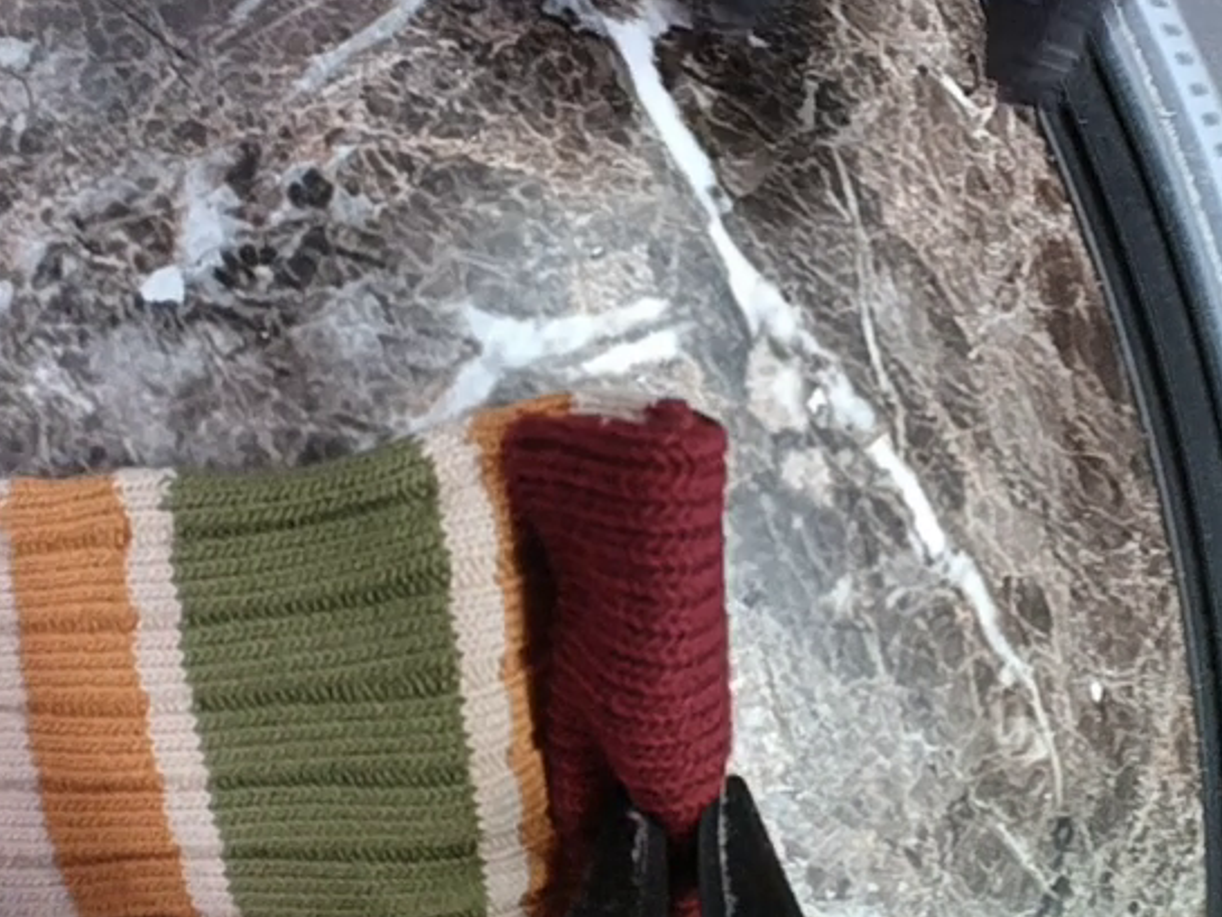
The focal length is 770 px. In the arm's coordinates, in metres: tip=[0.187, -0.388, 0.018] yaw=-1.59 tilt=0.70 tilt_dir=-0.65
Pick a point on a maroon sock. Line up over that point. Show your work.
Maroon sock: at (617, 501)
Going straight down, the gripper lands at: (655, 789)
Offset right in the picture ≈ -0.014 m
Offset up in the picture ≈ 0.043 m
Picture right, in the arm's axes = (cos(yaw), sin(yaw)) = (cos(-1.59), sin(-1.59)) = (-0.019, -1.000)
Picture up, in the arm's axes = (-sin(yaw), cos(yaw)) = (1.000, -0.019)
Move = offset right * picture right + offset up * picture up = -0.014 * (-0.019, -1.000) + 0.043 * (1.000, -0.019) = (0.043, 0.013) m
New position = tip + move = (0.187, -0.388) + (0.043, 0.013) = (0.230, -0.375) m
Distance to move = sqrt(0.043^2 + 0.013^2) = 0.045 m
Lined up before moving (within 0.02 m)? 0.045 >= 0.02, so no
